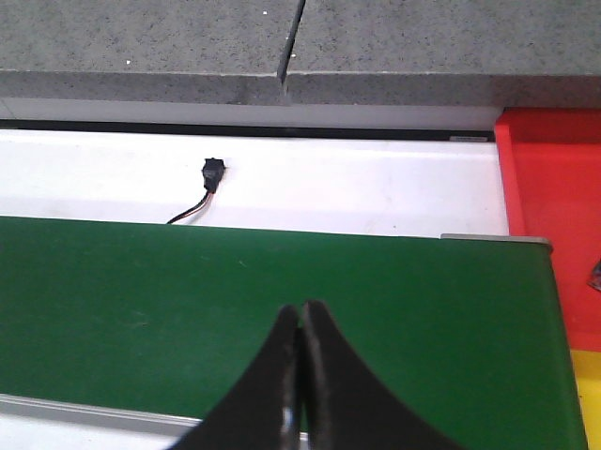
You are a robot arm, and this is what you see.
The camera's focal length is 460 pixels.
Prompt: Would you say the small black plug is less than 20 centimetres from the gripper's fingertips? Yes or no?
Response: No.

